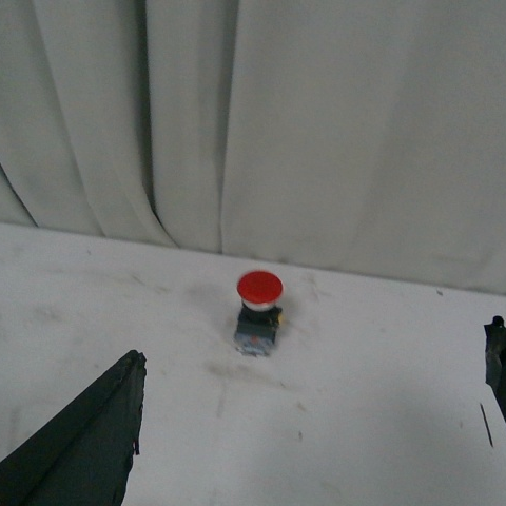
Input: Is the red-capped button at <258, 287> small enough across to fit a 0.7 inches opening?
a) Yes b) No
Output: b
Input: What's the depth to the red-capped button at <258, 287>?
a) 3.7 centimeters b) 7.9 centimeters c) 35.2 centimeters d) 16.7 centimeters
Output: c
